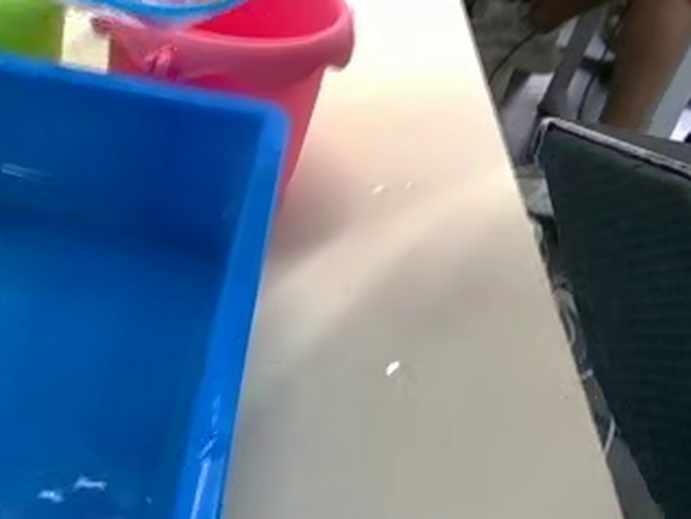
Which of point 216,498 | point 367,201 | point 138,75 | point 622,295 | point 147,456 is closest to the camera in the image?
point 622,295

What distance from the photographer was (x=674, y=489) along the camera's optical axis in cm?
8.1

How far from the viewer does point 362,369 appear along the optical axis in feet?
1.076

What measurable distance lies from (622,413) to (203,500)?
0.117 metres

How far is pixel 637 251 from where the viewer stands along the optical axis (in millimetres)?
84

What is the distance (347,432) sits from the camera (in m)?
0.300

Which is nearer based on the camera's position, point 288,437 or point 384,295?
point 288,437

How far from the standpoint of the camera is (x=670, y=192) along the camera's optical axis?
0.079 m

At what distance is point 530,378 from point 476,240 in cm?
8.5

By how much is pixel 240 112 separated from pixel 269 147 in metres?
0.017

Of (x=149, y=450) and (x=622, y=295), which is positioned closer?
(x=622, y=295)

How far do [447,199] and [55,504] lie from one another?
0.258 m

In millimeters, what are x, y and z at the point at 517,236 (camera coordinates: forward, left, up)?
(424, -80, 12)

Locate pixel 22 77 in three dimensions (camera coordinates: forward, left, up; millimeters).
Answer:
(291, 115, 65)

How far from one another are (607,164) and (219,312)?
14.8 cm

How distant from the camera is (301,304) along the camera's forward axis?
349mm

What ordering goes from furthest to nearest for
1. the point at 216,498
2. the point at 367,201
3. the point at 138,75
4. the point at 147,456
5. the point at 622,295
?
the point at 367,201, the point at 138,75, the point at 147,456, the point at 216,498, the point at 622,295

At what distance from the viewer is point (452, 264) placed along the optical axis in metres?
0.394

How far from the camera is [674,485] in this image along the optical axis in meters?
0.081

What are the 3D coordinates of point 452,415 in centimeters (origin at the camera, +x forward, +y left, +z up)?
(32.1, -3.7, -5.5)

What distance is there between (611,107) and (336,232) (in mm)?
1191

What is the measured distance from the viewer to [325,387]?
1.035 ft

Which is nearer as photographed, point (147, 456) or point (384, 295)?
point (147, 456)
